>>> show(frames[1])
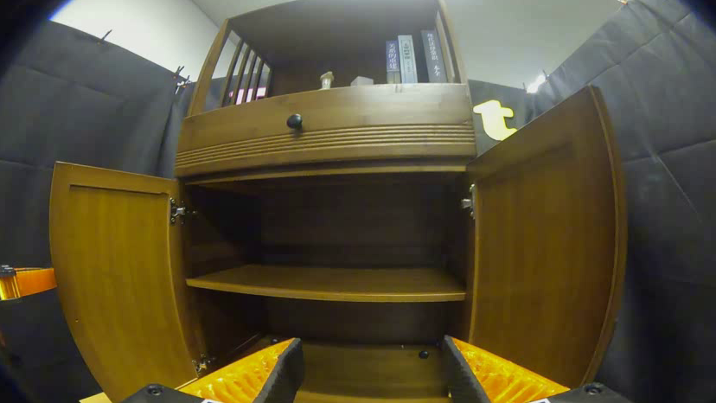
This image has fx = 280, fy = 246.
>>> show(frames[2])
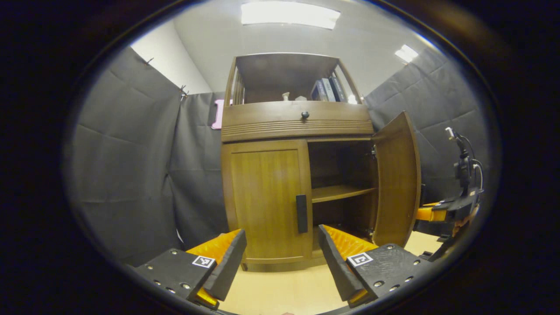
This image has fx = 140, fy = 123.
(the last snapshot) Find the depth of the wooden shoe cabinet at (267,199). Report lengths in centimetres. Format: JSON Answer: {"value_cm": 45.5}
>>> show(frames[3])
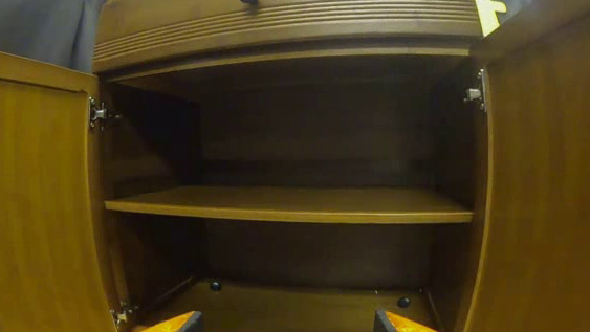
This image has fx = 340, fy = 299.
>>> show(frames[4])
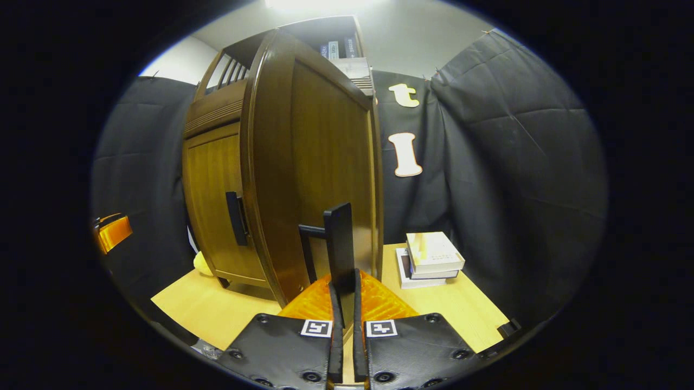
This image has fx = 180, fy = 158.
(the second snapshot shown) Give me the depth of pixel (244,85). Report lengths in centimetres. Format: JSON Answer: {"value_cm": 89.4}
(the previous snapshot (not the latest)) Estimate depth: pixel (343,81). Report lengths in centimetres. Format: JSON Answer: {"value_cm": 55.0}
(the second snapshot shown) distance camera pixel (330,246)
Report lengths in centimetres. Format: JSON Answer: {"value_cm": 9.7}
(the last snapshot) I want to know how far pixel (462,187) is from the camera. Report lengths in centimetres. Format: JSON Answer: {"value_cm": 82.6}
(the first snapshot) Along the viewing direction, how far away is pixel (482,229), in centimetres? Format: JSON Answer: {"value_cm": 35.2}
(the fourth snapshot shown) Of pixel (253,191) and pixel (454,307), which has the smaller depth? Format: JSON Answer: {"value": "pixel (253,191)"}
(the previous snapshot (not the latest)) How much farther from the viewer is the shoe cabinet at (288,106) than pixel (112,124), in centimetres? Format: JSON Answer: {"value_cm": 21.5}
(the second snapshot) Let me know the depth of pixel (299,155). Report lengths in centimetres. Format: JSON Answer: {"value_cm": 48.4}
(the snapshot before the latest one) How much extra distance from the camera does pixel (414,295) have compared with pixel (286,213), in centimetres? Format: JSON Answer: {"value_cm": 28.8}
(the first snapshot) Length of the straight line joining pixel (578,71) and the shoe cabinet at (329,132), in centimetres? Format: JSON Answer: {"value_cm": 107.0}
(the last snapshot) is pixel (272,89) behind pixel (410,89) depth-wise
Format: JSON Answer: {"value": false}
